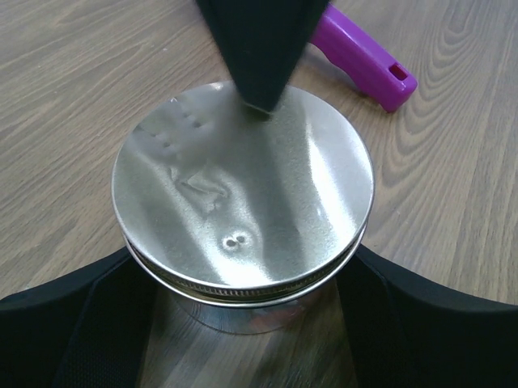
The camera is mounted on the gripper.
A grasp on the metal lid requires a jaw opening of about 7.7 cm.
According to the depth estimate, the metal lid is 9.1 cm from the camera.
